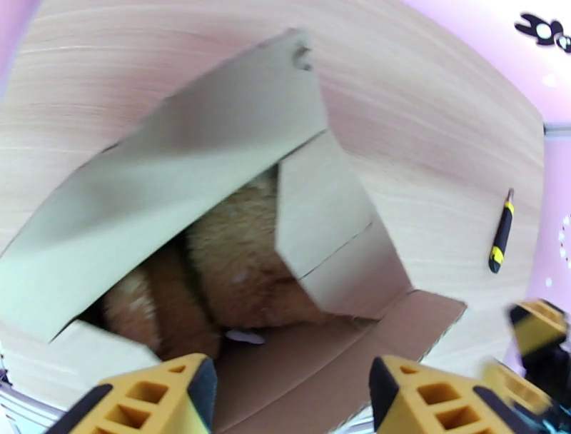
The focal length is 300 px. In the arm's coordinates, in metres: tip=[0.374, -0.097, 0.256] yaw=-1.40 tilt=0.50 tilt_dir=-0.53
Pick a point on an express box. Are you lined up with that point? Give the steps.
Express box: pixel (178, 163)
Going straight down, the gripper lands at: (230, 268)
Offset right in the image ≈ -0.035 m
Offset up in the image ≈ 0.071 m
Image right, in the arm's axes = (cos(yaw), sin(yaw)) = (cos(-1.40), sin(-1.40)) = (0.170, -0.985)
Image up, in the arm's axes = (-sin(yaw), cos(yaw)) = (0.985, 0.170)
Move = offset right × image right + offset up × image up = -0.035 × (0.170, -0.985) + 0.071 × (0.985, 0.170) = (0.064, 0.047) m
Target = tip + move = (0.374, -0.097) + (0.064, 0.047) = (0.438, -0.050) m
Distance to move = √(0.064² + 0.047²) = 0.079 m
Lined up (within 0.02 m)? 0.079 ≥ 0.02, so no
